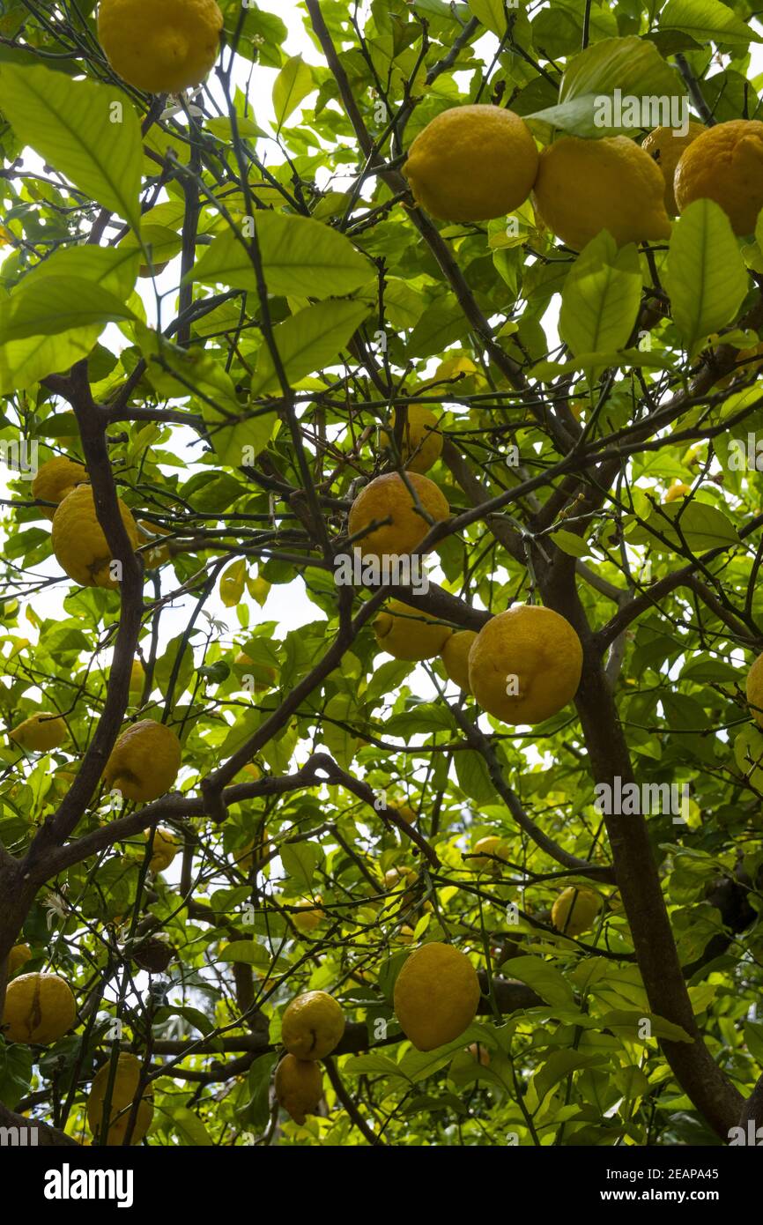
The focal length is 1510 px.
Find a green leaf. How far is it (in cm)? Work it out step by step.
Position in the image: (286, 258)
Opposite edges: (201, 258), (367, 261)
Apparent span = √((367 − 201)² + (261 − 258)²) = 166 px
Actual span ≈ 9.9 cm
Depth = focal length × actual span ÷ apparent span = 1510 × 9.9 ÷ 166 = 90.1 cm
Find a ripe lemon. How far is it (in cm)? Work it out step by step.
Position in the image: (600, 191)
Opposite edges: (537, 175), (664, 207)
Apparent span = √((664 − 537)² + (207 − 175)²) = 131 px
Actual span ≈ 8.8 cm
Depth = focal length × actual span ÷ apparent span = 1510 × 8.8 ÷ 131 = 101.4 cm
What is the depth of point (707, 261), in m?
0.930
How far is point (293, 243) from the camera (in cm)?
88.9
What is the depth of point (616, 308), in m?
0.969
